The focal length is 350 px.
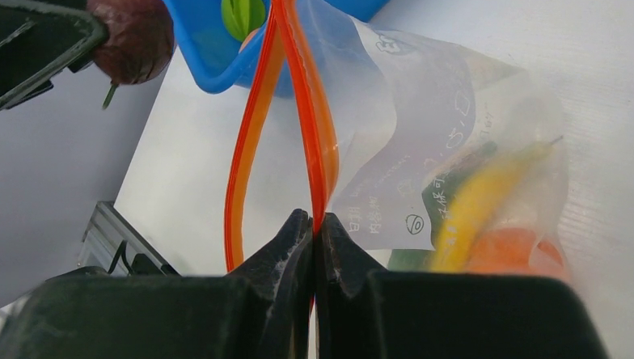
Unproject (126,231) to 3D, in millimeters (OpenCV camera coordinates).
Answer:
(-340, 93, 624)

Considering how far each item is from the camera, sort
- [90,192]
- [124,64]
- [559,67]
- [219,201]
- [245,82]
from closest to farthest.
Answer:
[124,64] → [559,67] → [245,82] → [219,201] → [90,192]

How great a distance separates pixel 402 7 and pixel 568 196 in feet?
0.88

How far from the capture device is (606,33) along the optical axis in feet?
0.95

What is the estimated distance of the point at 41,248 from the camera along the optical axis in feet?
2.16

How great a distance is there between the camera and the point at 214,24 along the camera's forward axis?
498 millimetres

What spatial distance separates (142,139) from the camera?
0.66 metres

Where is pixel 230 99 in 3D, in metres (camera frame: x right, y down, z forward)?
(-0.134, -0.123, 0.538)

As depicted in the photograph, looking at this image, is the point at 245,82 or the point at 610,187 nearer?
the point at 610,187

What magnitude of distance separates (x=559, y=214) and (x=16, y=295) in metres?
0.87

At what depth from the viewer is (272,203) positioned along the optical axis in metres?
0.46

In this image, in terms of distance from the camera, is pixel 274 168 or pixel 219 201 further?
pixel 219 201

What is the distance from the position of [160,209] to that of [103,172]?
0.622ft

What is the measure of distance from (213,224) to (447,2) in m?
0.41

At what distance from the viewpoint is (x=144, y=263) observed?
576 millimetres

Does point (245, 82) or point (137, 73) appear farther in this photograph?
point (245, 82)

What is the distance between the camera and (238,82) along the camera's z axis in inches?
15.03

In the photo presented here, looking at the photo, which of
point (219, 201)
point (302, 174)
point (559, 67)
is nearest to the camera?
point (559, 67)

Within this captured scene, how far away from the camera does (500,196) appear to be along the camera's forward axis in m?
0.30

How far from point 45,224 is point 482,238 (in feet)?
2.41

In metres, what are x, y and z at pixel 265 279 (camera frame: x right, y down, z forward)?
(-0.012, 0.023, 0.080)

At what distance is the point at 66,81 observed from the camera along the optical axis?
57.5cm

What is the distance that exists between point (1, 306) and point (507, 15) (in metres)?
0.92
